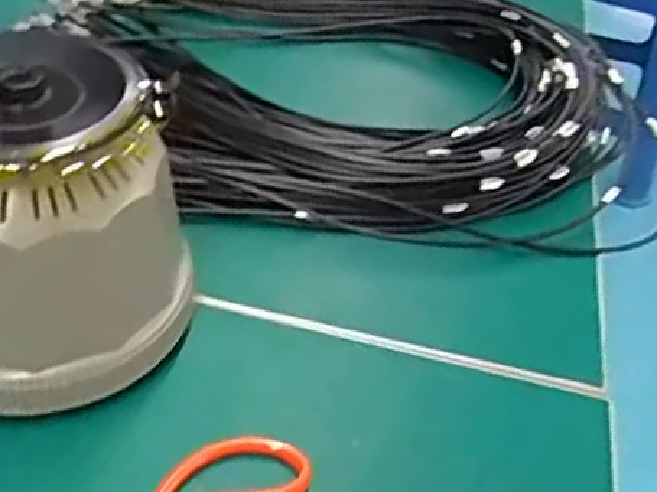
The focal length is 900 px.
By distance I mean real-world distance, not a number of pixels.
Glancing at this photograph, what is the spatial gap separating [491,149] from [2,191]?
0.342 meters

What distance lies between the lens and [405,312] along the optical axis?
56.6 cm

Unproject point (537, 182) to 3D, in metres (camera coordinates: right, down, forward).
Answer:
(0.144, -0.045, 0.626)

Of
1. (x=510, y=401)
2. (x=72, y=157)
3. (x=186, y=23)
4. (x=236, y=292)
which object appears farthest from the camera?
(x=186, y=23)

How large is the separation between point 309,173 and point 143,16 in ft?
0.953

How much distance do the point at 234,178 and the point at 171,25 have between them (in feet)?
0.833

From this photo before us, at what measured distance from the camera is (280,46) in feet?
2.570

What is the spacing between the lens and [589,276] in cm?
58.1

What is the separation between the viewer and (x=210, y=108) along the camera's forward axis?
0.637 m

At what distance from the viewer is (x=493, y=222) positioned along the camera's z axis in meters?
0.593

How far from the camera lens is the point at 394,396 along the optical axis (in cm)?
51.0

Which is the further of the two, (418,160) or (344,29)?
(344,29)

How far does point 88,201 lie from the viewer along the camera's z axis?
1.326ft

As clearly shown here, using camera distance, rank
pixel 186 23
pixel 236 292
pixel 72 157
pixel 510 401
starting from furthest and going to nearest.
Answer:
pixel 186 23 > pixel 236 292 > pixel 510 401 > pixel 72 157

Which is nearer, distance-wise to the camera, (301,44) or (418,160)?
(418,160)

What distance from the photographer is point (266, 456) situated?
446 mm

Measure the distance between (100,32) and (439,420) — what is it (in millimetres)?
459

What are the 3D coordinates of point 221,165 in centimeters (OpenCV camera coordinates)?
(-7.1, -5.4, 59.2)

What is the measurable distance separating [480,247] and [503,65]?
0.807 ft

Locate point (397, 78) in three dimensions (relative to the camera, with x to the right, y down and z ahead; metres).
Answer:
(0.060, -0.146, 0.775)

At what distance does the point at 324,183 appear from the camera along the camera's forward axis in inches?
23.14

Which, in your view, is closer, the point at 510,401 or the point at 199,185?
the point at 510,401

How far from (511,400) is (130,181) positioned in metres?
0.238
